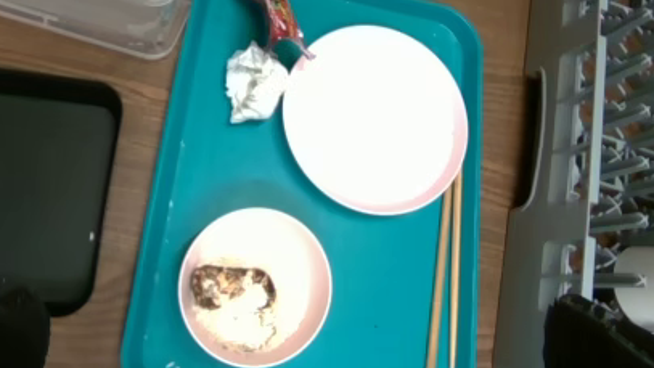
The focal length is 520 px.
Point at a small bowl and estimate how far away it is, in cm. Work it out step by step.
Pixel: (256, 238)
Opposite edges: (199, 343), (310, 232)
Size in pixels = sqrt((310 - 199)^2 + (343 - 232)^2) = 157 px
Physical size: about 12.5 cm
Depth = focal length * physical size / size in pixels = 520 * 12.5 / 157 = 41.4 cm
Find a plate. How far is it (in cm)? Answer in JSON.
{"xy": [373, 105], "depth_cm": 51.7}
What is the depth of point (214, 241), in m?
0.439
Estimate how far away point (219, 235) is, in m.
0.440
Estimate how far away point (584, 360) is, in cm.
8.3
